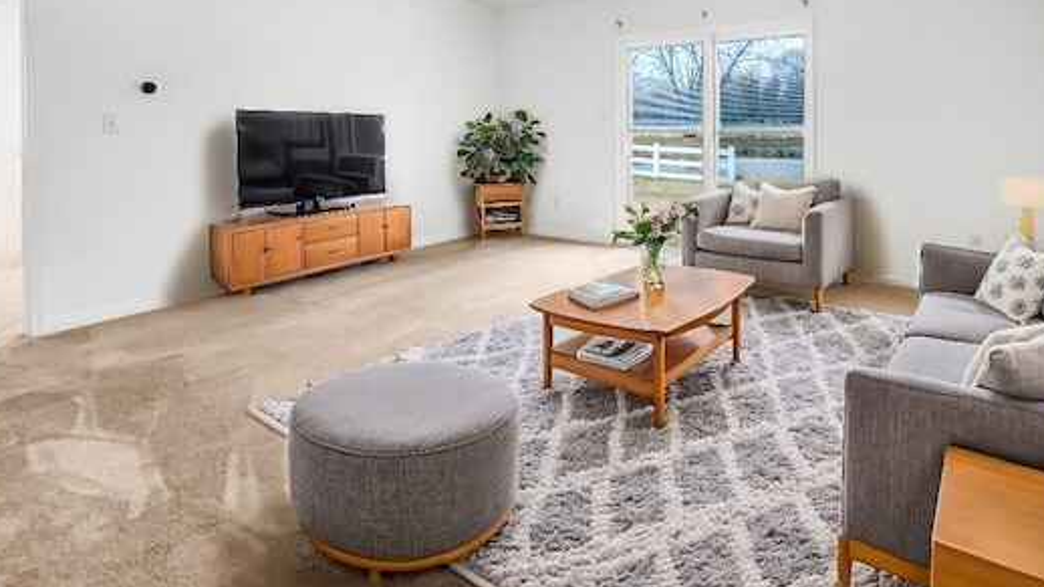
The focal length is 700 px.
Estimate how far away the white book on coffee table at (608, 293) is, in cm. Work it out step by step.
Endpoints: (568, 297), (639, 292)
Real size ≈ 32.4 cm
Apparent size = √((639 − 568)² + (297 − 292)²) = 71 px
Depth = focal length × real size / apparent size = 700 × 32.4 / 71 = 319.4 cm
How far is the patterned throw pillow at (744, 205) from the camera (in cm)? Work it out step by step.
Endpoints: (742, 180), (733, 224)
Real size ≈ 33.8 cm
Apparent size = √((742 − 733)² + (224 − 180)²) = 45 px
Depth = focal length × real size / apparent size = 700 × 33.8 / 45 = 525.8 cm
